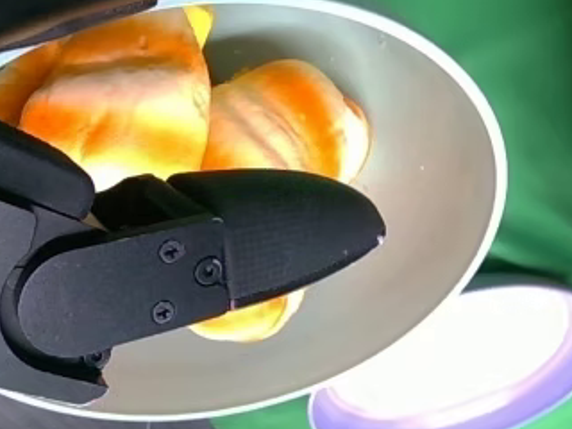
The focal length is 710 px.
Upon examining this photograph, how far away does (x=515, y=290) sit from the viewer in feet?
1.364

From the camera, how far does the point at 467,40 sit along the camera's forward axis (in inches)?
12.08

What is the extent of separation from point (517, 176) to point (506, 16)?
0.102 meters

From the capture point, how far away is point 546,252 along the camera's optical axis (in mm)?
431

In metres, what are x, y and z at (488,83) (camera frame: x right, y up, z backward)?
(0.092, 0.060, -0.326)

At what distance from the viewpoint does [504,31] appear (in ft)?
1.009

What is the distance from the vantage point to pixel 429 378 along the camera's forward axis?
1.659 feet

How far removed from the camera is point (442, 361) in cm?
49.2

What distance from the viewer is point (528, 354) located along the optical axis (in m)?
0.502

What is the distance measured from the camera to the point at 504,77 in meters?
0.327

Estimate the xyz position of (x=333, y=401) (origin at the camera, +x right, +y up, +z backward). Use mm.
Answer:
(31, -126, -487)

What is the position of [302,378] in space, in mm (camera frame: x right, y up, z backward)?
(7, -71, -314)

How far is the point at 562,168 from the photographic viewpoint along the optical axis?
0.379 m
